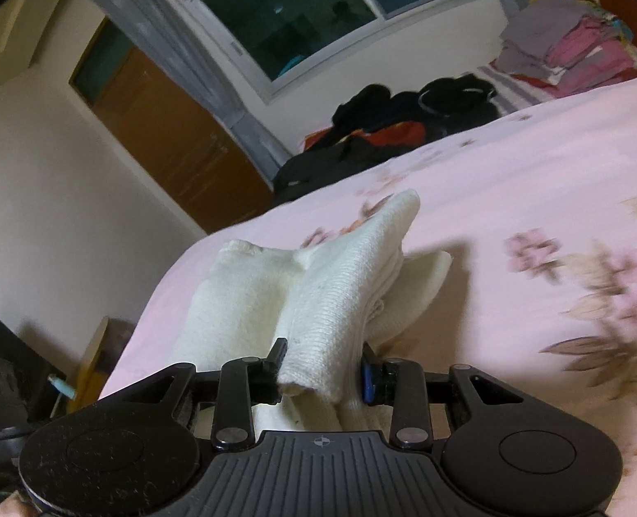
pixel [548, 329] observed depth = 16.9 cm
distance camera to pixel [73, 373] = 146.3 cm
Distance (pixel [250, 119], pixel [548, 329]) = 198.1 cm
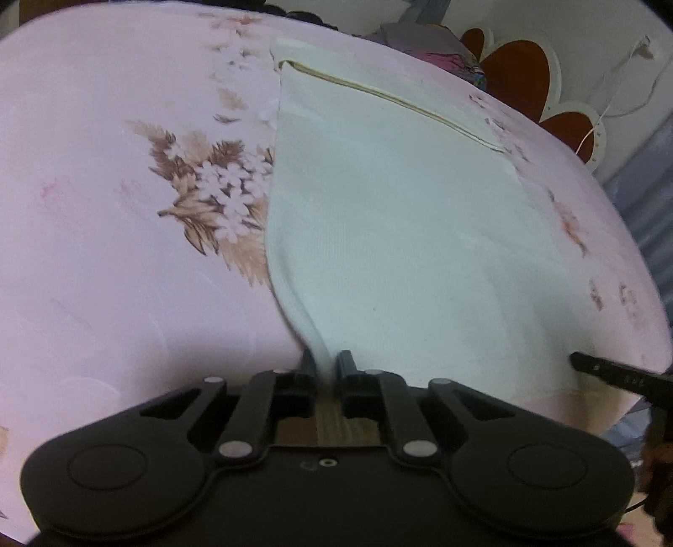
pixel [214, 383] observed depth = 9.6 cm
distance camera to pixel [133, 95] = 21.2 cm
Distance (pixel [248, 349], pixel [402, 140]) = 28.4 cm
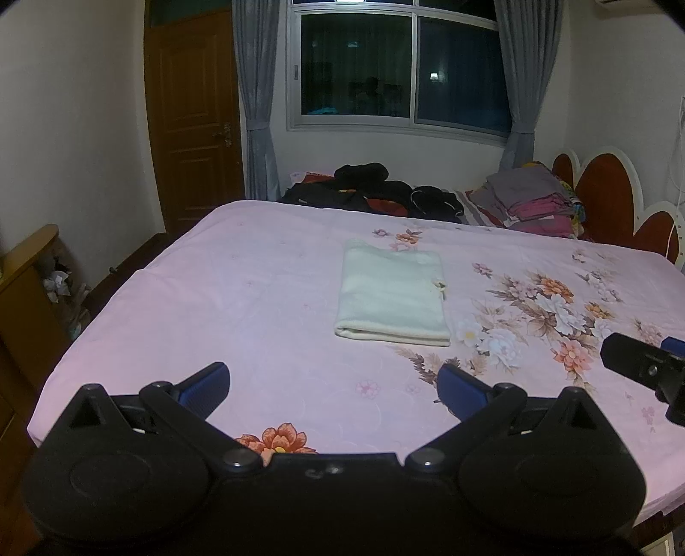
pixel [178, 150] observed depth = 228.9 cm
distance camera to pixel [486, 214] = 172.9 cm
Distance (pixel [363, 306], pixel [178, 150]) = 253.9 cm
